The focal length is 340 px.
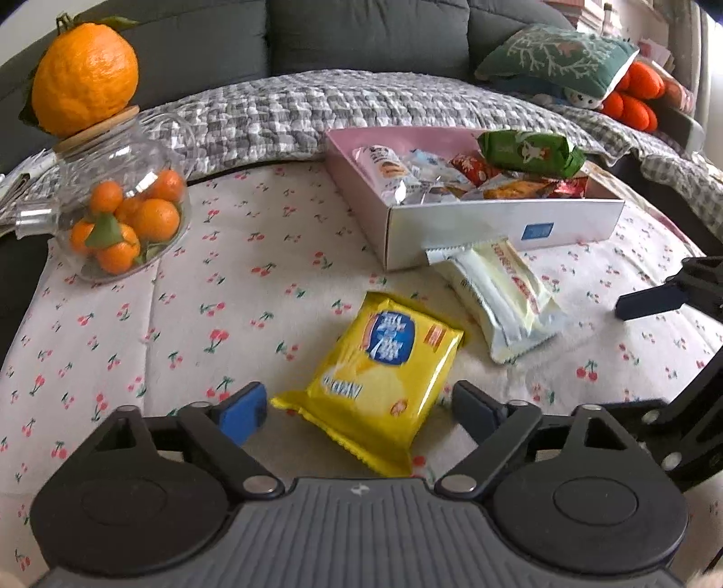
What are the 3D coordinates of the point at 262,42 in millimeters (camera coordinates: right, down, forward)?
(-241, -667, 627)

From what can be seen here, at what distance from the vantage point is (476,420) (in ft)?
0.39

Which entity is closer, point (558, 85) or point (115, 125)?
point (115, 125)

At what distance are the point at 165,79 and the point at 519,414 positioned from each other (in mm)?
905

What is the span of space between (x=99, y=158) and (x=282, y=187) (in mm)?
179

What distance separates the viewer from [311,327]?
0.19 meters

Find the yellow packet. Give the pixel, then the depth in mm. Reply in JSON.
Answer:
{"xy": [384, 380], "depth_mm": 140}

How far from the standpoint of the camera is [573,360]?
0.16 m

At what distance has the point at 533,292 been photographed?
0.19 m

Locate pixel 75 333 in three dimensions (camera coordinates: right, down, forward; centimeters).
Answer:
(-21.0, 2.0, 18.4)

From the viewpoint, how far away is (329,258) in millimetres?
235

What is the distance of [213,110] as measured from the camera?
1.083 feet

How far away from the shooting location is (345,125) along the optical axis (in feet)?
1.13

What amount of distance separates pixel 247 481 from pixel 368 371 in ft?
0.29

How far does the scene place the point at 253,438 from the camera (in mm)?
141

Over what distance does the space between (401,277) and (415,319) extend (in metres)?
0.06

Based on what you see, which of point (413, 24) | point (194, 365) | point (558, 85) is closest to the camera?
point (194, 365)

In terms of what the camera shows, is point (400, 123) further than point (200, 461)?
Yes
